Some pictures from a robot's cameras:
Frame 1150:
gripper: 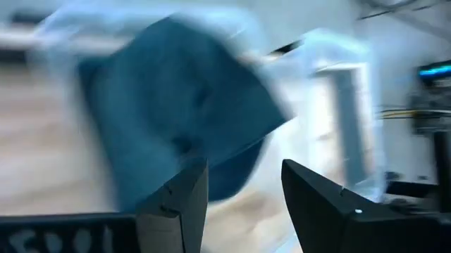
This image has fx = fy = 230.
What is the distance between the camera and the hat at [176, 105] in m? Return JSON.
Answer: {"estimate_m": 0.240}
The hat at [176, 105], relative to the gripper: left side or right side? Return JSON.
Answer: {"estimate": "left"}
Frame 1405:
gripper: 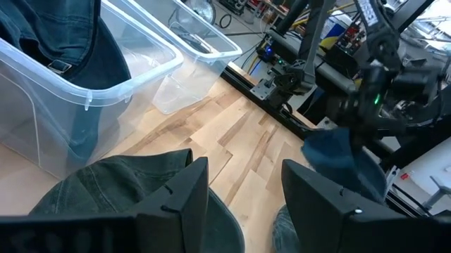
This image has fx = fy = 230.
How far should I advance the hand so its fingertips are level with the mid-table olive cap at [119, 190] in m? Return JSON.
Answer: {"estimate_m": 0.140}
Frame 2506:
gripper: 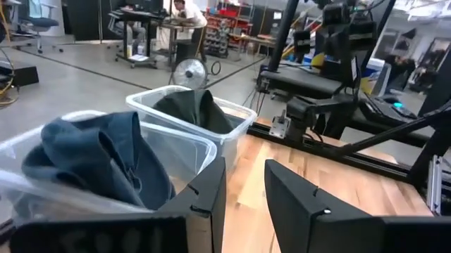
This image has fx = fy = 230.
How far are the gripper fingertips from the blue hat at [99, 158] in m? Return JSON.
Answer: {"estimate_m": 0.237}
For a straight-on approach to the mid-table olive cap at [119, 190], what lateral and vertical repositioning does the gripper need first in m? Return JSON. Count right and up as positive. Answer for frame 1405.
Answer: {"right_m": -0.143, "up_m": -0.111}
